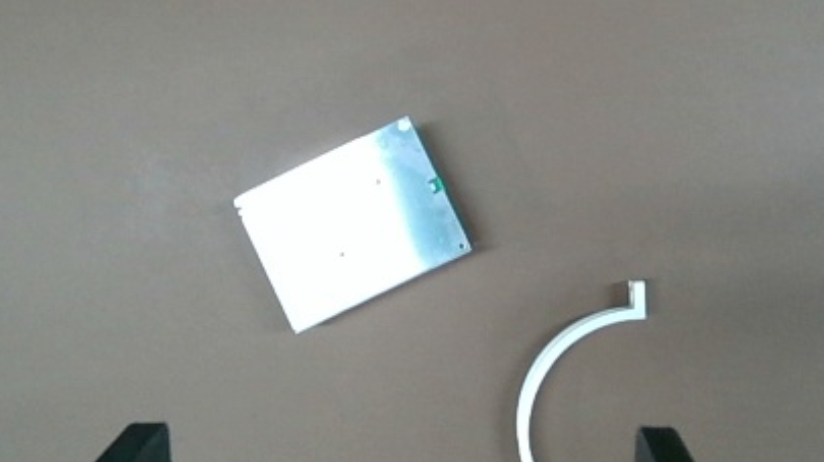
> For a two-finger grasp, how wide is the silver plate at (361,218)?
a: 130 mm
b: 71 mm
a
